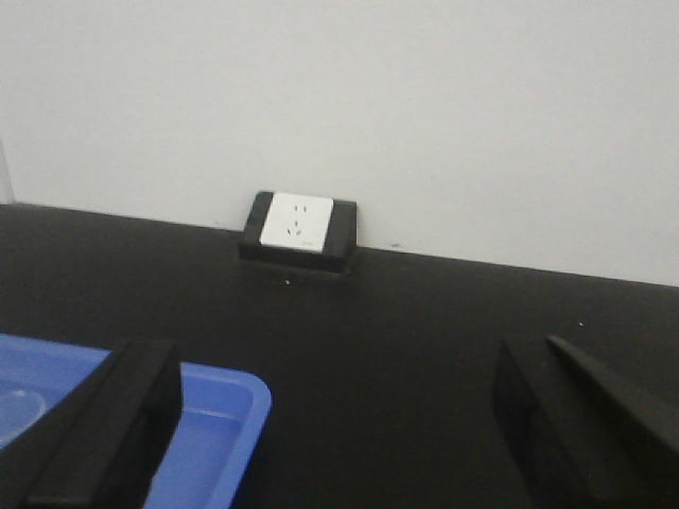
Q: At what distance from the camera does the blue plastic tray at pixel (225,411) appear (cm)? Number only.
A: 44.2
